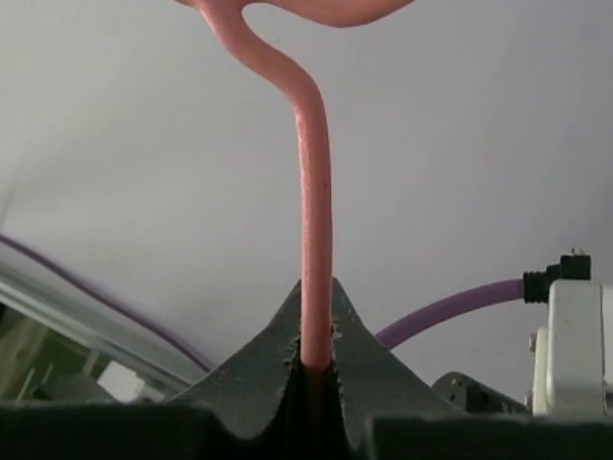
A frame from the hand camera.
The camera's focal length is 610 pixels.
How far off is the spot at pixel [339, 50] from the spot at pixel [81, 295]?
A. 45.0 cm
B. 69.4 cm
A
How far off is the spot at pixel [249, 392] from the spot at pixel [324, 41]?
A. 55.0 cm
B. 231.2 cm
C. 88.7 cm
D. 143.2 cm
A
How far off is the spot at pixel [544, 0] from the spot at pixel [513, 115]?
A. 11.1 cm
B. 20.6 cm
A
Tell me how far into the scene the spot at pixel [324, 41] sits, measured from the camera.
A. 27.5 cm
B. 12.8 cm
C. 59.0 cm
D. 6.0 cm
C
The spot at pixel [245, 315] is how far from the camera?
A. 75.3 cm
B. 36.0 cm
A
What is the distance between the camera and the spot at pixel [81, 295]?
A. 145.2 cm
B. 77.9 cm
B
